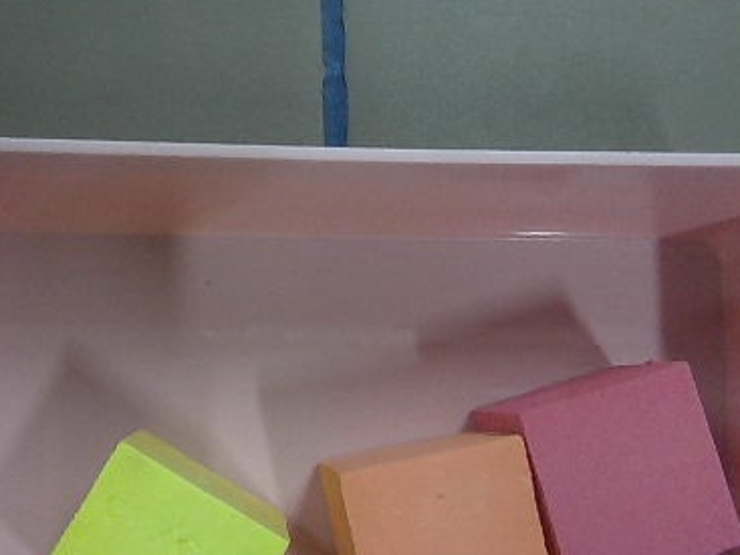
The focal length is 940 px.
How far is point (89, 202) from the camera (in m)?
0.321
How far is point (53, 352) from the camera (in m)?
0.355
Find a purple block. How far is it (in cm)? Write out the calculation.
Position in the image: (632, 491)
Opposite edges: (541, 500), (712, 445)
Size in the image = sqrt((712 - 541)^2 + (500 - 445)^2) = 180 px
Actual size ≈ 6.1 cm
Distance from the camera = focal length * actual size / size in the image = 940 * 6.1 / 180 = 31.9 cm
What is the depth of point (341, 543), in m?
0.330
